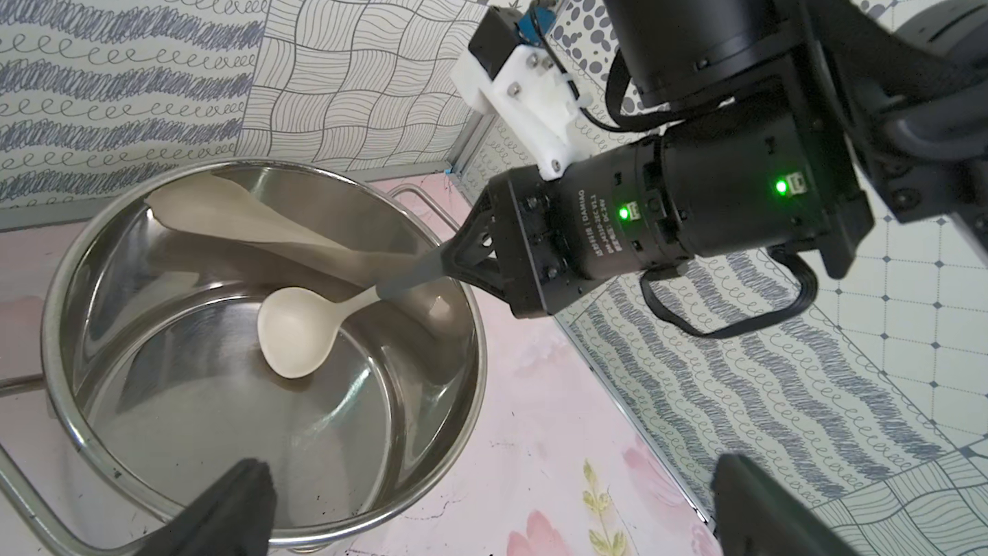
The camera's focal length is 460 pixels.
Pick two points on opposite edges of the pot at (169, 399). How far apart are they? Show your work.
Actual size ~ 22.9 cm
Edges: (103, 211), (352, 541)
Size in pixels = sqrt((352 - 103)**2 + (541 - 211)**2) = 413 px
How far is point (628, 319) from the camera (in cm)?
70.5
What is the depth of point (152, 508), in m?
0.201
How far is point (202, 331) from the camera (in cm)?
41.7
